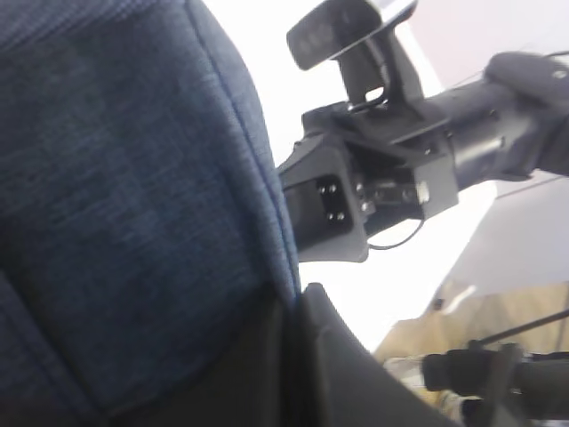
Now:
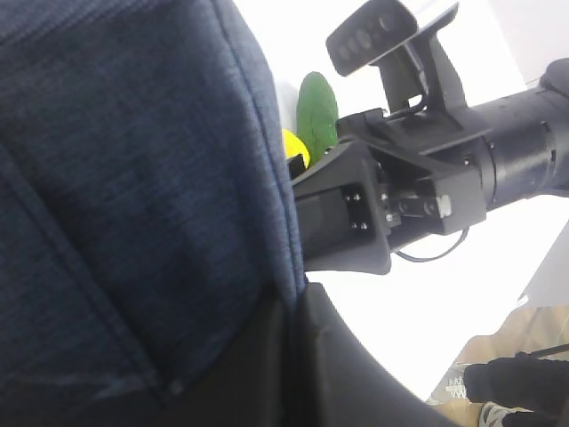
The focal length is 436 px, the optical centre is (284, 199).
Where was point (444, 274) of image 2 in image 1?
[366, 265]
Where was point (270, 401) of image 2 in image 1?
on the gripper
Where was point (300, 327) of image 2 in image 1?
on the gripper
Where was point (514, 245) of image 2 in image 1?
[435, 234]
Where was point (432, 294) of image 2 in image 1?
[355, 283]
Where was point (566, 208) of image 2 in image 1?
[486, 198]
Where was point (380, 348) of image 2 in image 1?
hidden
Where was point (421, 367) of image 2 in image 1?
hidden
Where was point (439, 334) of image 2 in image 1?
[363, 320]
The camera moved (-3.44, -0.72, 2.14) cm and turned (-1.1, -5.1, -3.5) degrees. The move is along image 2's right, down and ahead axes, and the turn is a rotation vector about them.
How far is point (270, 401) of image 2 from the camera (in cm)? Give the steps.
Same point in image 1: it moves with the camera, so can't triangulate
Depth ≈ 6.7 cm
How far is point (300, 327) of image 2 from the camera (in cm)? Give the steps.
Same point in image 1: it moves with the camera, so can't triangulate
Depth ≈ 9.6 cm
